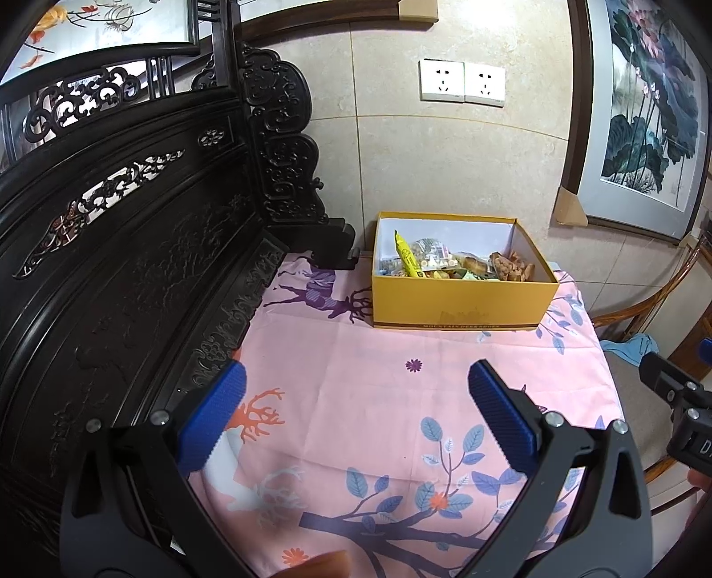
Between the surface at <287, 83> and the surface at <418, 476>, the more distant from the lens is the surface at <287, 83>.
The camera sees the surface at <250, 78> at a depth of 36.6 centimeters.
The distance between the lens and the surface at <521, 249> is 51.1 centimeters.
The surface at <497, 119> appears at a camera distance of 42.7 centimeters.
The surface at <466, 211> is at a depth of 57.7 centimeters.
